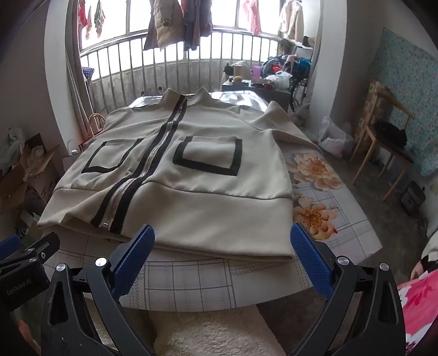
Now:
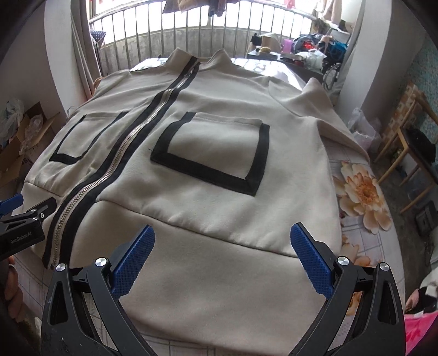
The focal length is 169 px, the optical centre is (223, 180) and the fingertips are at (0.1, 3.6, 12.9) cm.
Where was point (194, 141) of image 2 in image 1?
[196, 151]
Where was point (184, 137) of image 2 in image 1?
[190, 149]
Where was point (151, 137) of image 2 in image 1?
[170, 151]
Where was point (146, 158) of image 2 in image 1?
[171, 161]
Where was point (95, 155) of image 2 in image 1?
[130, 164]
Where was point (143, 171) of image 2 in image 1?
[170, 167]
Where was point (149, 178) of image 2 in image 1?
[174, 171]
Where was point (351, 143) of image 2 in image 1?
[302, 141]
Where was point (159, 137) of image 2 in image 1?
[175, 151]
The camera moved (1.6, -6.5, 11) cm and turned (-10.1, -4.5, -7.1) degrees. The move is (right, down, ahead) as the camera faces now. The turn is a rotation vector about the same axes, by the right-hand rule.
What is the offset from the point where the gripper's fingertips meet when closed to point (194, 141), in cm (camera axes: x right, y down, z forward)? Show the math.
In image 1: (196, 151)
Lens distortion: small
Without the rotation = (196, 151) rotated by (10.1, 4.5, 7.1) degrees = (214, 117)
Shift in y = 117 − 141 = -24 px
Pixels from centre = 117 − 180 = -63 px
Depth = (focal length × move down − pixels from centre × move ahead) / shift = (169 × (-6.5) − (-63) × 11) / (-24) = (-1098.5 − (-693)) / (-24) = -405.5 / (-24) = 16.9 cm
Right of the camera = (x − centre x) × depth / focal length = (194 − 223) × 16.9 / 169 = -2.9 cm
Down from the camera = (y − centre y) × depth / focal length = (141 − 180) × 16.9 / 169 = -3.9 cm
From the fingertips = (right, down, depth) − fingertips = (-2.9, -3.9, 16.9) − (0.1, 3.6, 12.9) = (-3.0, -7.5, 4.0) cm
Between the fingers? no
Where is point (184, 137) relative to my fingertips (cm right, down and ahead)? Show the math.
In image 1: (190, 149)
Lens distortion: small
Without the rotation = (190, 149) rotated by (10.1, 4.5, 7.1) degrees = (208, 114)
Shift in x = 208 − 184 = 24 px
Pixels from centre = 208 − 223 = -15 px
Depth = (focal length × move right − pixels from centre × move ahead) / shift = (169 × 1.6 − (-15) × 11) / 24 = (270.4 − (-165)) / 24 = 435.4 / 24 = 18.1 cm
Right of the camera ≈ -4.3 cm
Down from the camera ≈ -4.9 cm
From the fingertips = (right, down, depth) − fingertips = (-4.3, -4.9, 18.1) − (0.1, 3.6, 12.9) = (-4.4, -8.5, 5.2) cm
Between the fingers? no
